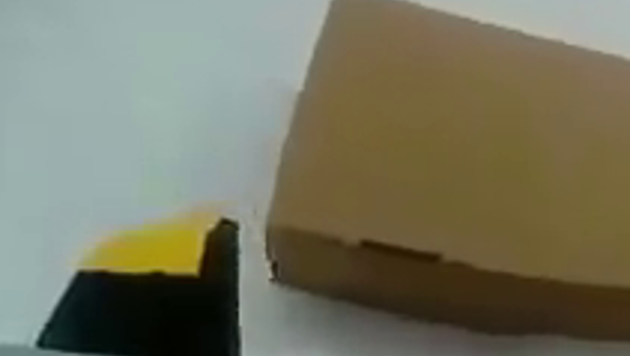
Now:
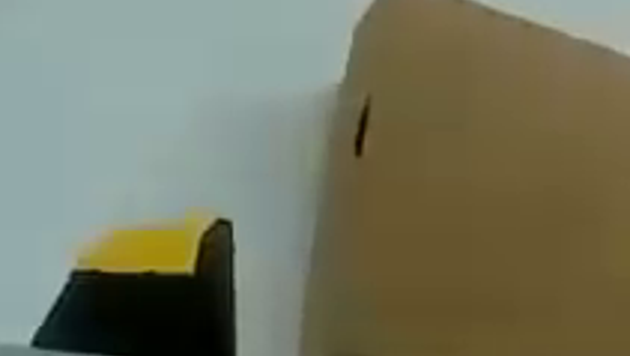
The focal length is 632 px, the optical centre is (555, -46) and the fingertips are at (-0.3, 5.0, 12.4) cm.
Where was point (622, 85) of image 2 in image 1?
[555, 67]
